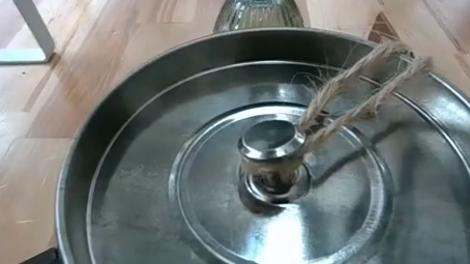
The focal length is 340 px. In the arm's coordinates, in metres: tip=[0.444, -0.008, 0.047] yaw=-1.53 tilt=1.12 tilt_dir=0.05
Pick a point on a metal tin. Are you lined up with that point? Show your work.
Metal tin: at (287, 189)
Going straight down, the gripper lands at: (268, 229)
Gap right in the picture: about 0.005 m
Gap up in the picture: about -0.001 m
Picture right, in the arm's axes = (cos(yaw), sin(yaw)) = (cos(-1.53), sin(-1.53)) = (0.041, -0.999)
Picture up, in the arm's axes = (-sin(yaw), cos(yaw)) = (0.999, 0.041)
Move = gap right * picture right + gap up * picture up = 0.005 * (0.041, -0.999) + (-0.001) * (0.999, 0.041) = (-0.001, -0.005) m
Goal = tip + move = (0.444, -0.008) + (-0.001, -0.005) = (0.443, -0.013) m
Distance to move = sqrt((-0.001)^2 + (-0.005)^2) = 0.005 m
Lined up (within 0.02 m)? 0.005 < 0.02, so yes
